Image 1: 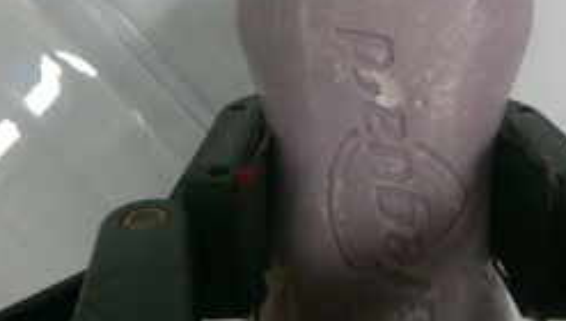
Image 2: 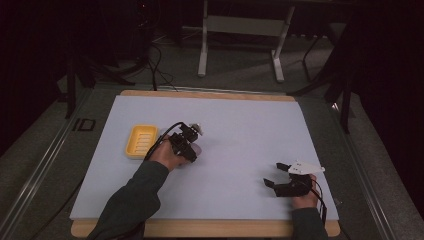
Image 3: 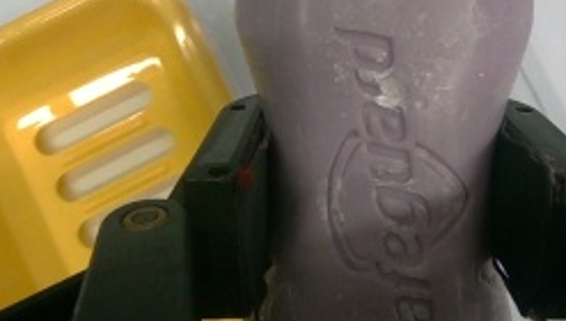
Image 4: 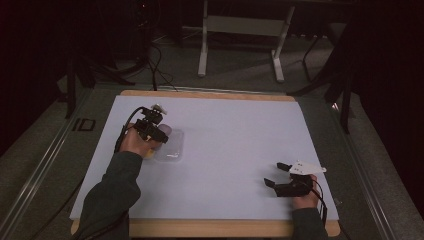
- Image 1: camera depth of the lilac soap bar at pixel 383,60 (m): 0.069
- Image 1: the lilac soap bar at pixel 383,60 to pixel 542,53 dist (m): 0.088
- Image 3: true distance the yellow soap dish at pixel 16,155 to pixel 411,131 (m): 0.151
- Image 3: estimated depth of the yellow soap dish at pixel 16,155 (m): 0.176
